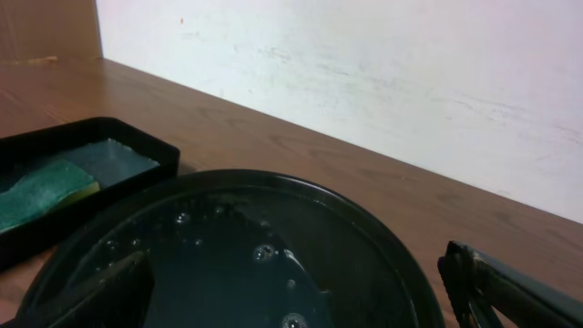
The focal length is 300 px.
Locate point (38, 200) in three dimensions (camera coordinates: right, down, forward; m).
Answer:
(-0.266, 0.040, 0.310)

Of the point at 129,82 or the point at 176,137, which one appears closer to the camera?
the point at 176,137

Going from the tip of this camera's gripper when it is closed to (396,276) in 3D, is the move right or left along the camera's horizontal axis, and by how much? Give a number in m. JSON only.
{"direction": "right", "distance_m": 0.118}

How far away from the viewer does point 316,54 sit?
59.7 cm

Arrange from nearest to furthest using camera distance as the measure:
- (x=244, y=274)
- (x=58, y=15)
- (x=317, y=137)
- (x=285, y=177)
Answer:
(x=244, y=274), (x=285, y=177), (x=317, y=137), (x=58, y=15)

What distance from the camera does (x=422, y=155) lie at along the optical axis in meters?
0.583

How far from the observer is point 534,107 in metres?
0.474

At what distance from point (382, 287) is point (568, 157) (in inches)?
16.53

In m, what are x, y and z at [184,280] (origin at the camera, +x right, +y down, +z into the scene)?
(-0.098, 0.110, 0.276)

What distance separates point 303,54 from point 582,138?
1.614ft

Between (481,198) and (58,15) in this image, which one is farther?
(58,15)

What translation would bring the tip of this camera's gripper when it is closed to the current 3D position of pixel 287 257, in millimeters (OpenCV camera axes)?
(-2, 68, 225)

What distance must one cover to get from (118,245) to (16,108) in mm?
452

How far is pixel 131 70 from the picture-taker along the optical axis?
85.5cm

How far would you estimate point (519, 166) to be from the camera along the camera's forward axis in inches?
20.18

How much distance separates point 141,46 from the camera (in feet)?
2.723

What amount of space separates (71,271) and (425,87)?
56.8 centimetres

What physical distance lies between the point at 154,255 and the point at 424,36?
0.522 meters

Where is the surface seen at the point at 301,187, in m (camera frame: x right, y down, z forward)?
(0.019, 0.035, 0.429)

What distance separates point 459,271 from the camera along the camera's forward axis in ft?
0.283

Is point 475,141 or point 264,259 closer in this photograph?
point 264,259

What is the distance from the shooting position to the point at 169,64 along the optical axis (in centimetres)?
80.3

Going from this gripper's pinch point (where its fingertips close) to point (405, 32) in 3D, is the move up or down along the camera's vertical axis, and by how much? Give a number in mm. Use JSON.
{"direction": "up", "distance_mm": 262}

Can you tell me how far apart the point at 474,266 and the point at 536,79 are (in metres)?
0.534

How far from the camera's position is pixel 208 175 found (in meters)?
0.408

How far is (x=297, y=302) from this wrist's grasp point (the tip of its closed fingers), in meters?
0.202

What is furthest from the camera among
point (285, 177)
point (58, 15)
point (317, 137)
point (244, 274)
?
point (58, 15)
